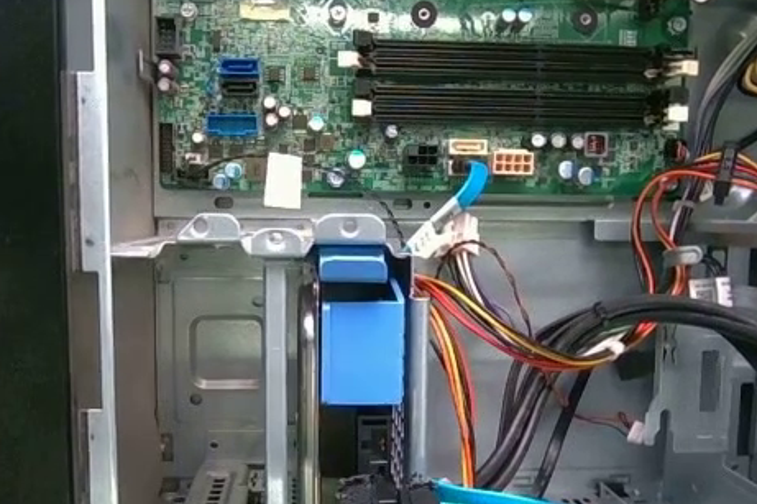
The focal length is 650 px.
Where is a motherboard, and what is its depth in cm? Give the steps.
Pixel: (385, 28)
Endpoints: (156, 35), (688, 35)
Apparent span = 688 - 156 = 532 px
Actual span: about 25.0 cm
Depth = focal length * actual span / apparent span = 650 * 25.0 / 532 = 30.5 cm
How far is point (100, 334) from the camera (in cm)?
15.4
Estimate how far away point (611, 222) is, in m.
0.320
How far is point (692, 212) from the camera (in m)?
0.301
